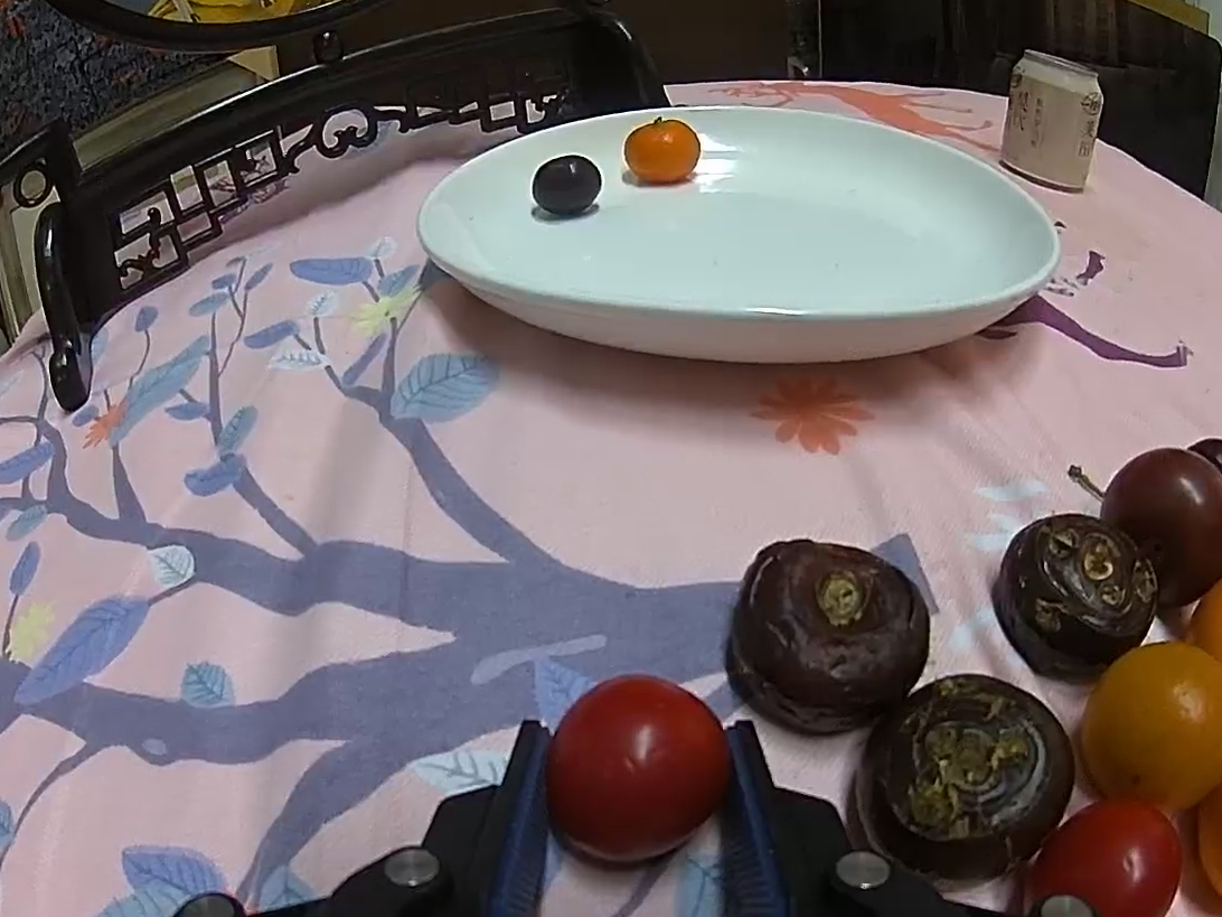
For a time-of-flight sensor at the lens, would the dark cherry at (567, 184) or the red tomato at (636, 760) return its echo later? Pick the red tomato at (636, 760) or the dark cherry at (567, 184).
(A) the dark cherry
(B) the red tomato
(A)
Viewed upside down, would the dark cherry at (567, 184) look lower in the photo than the red tomato at (636, 760)?
(A) yes
(B) no
(A)
